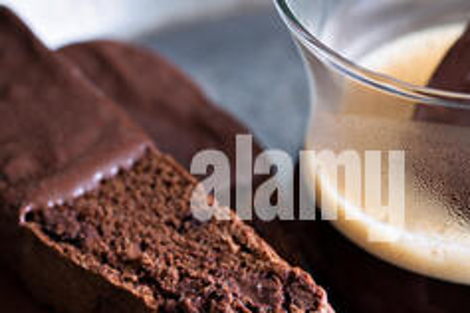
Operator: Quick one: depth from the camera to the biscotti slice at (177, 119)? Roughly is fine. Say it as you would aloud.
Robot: Three hundred seventy millimetres.
